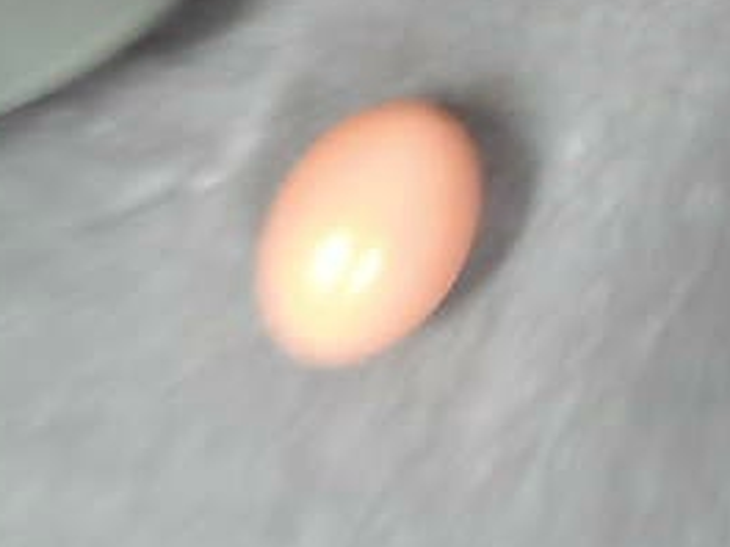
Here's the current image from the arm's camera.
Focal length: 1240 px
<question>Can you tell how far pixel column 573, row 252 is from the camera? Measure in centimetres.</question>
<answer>The camera is 28.3cm from pixel column 573, row 252.</answer>
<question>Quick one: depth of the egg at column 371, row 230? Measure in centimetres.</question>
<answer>That's 26.0cm.</answer>
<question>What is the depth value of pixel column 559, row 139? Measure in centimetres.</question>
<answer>It's about 28.8cm away.</answer>
